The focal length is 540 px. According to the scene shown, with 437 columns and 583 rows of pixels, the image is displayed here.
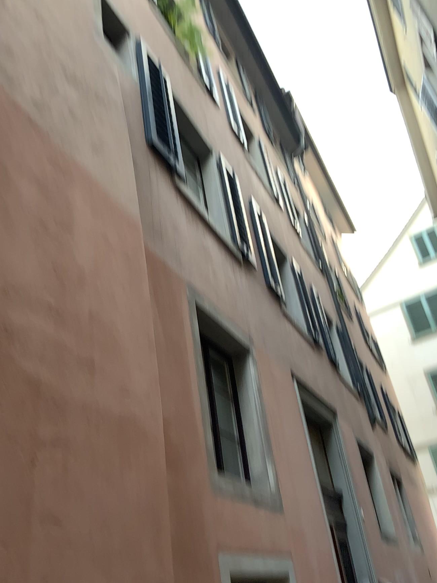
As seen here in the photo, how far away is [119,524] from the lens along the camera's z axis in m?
2.08

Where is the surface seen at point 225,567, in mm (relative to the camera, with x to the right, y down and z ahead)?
(41, 1620, 3201)

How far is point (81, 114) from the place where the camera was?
3133 millimetres

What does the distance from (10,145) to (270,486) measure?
3.18m

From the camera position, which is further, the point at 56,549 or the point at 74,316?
the point at 74,316

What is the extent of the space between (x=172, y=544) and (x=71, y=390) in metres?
0.97

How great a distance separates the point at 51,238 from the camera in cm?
233

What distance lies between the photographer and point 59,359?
6.84 ft

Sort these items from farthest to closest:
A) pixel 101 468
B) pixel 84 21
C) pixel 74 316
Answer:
pixel 84 21 → pixel 74 316 → pixel 101 468

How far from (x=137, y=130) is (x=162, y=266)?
1121 mm

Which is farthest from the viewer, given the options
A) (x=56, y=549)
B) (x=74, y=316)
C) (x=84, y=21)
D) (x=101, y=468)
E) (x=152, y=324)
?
(x=84, y=21)

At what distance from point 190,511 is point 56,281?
148cm

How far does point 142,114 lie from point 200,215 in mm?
1024

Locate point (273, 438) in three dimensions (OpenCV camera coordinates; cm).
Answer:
(47, 126, 467)

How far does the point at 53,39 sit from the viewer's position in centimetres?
317

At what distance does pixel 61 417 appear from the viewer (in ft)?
6.50

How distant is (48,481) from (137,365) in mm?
874

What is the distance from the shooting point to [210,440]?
3.71 m

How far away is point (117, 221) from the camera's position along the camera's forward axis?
3044 millimetres

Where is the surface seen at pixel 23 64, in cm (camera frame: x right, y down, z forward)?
(-97, -113, 269)

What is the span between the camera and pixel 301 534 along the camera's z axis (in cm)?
447

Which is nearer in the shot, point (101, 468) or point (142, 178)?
point (101, 468)
